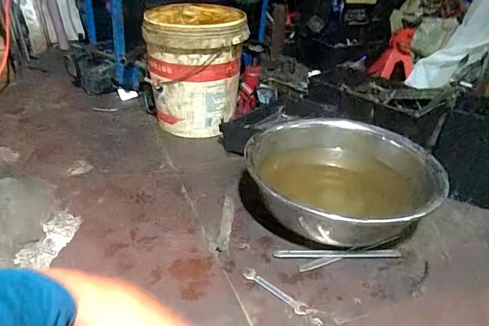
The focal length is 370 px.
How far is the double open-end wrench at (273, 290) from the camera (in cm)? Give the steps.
Opposite edges: (244, 271), (307, 313)
Real size across the view ≈ 14.7 cm
Apparent size = √((307 - 244)² + (313 - 271)²) = 76 px
Distance = focal length × real size / apparent size = 370 × 14.7 / 76 = 71.6 cm
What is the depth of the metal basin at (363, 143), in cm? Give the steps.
Opposite edges: (252, 179), (448, 179)
Real size across the view ≈ 47.5 cm
Apparent size = 448 - 252 = 196 px
Distance = focal length × real size / apparent size = 370 × 47.5 / 196 = 89.7 cm
